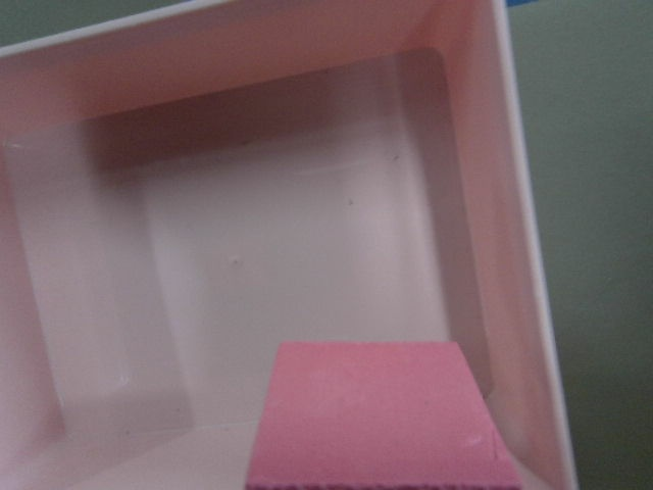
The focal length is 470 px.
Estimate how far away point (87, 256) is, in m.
0.324
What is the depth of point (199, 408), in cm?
32.4
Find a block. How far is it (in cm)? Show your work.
Pixel: (378, 414)
Endpoints: (261, 415), (490, 415)
Apparent size = 490 − 261 = 229 px
Physical size ≈ 6.0 cm
Distance = focal length × physical size / apparent size = 470 × 6.0 / 229 = 12.3 cm
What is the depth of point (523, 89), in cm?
27.8
